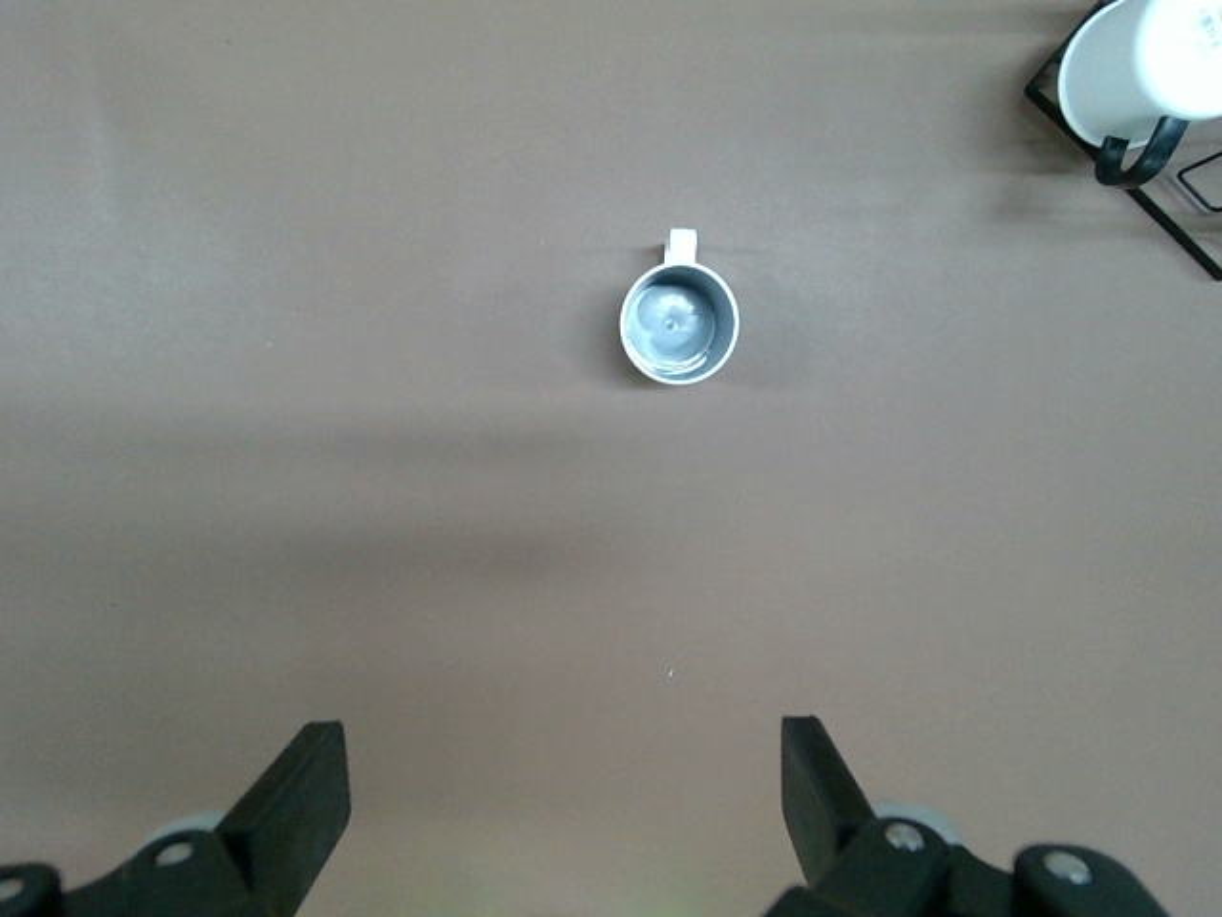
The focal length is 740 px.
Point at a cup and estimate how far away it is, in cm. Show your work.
Position in the image: (680, 310)
Opposite edges: (643, 373), (714, 273)
Size in pixels = sqrt((714 - 643)**2 + (373 - 273)**2) = 123 px
Actual size ~ 9.2 cm
Distance from the camera = focal length * actual size / size in pixels = 740 * 9.2 / 123 = 55.3 cm
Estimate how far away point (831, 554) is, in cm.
63.1
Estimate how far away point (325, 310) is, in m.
0.606
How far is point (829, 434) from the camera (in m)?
0.614
